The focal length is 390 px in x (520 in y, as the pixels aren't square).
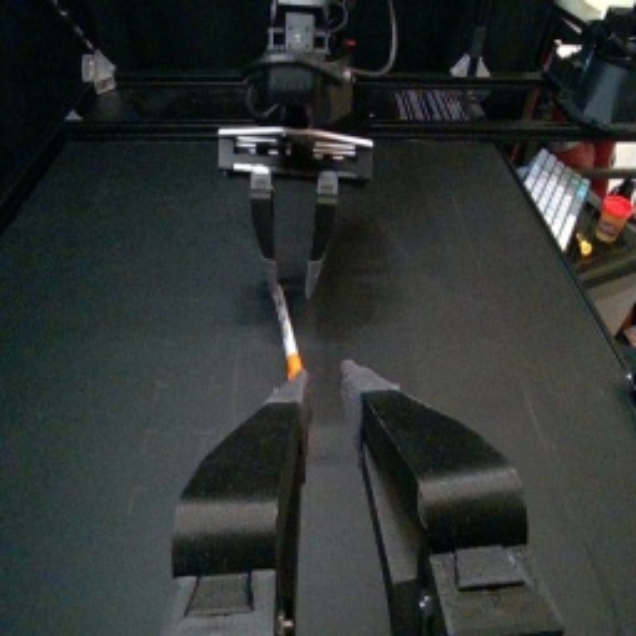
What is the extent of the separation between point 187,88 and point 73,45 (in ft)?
0.65

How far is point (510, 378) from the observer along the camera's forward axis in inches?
14.89

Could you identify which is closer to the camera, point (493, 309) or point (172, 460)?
point (172, 460)

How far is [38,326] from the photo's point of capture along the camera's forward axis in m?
0.40

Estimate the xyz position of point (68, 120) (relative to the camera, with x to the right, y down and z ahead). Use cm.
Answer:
(-41.8, -25.4, 64.5)

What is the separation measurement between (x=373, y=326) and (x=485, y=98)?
1.787 feet

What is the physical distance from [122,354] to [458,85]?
68.4cm

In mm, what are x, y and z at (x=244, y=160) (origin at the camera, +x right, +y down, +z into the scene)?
(-62, -104, 333)

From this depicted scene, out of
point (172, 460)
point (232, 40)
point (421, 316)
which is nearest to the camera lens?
point (172, 460)

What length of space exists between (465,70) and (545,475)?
66.2 cm

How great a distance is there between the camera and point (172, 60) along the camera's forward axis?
78.4 cm

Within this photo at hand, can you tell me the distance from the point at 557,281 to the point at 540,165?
1.546ft

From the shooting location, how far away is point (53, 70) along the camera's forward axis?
2.100 ft

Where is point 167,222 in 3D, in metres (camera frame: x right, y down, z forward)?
(-0.193, -0.097, 0.501)

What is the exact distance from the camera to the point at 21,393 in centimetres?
35.7

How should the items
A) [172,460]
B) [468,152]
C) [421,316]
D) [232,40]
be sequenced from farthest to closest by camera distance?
[232,40] > [468,152] > [421,316] > [172,460]

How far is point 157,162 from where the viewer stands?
0.58 meters

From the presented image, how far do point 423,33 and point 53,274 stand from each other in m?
0.72

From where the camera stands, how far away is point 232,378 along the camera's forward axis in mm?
367

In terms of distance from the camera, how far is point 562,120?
0.68m

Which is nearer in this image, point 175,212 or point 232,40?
point 175,212

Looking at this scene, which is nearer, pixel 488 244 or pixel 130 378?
pixel 130 378

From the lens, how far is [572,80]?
675 millimetres
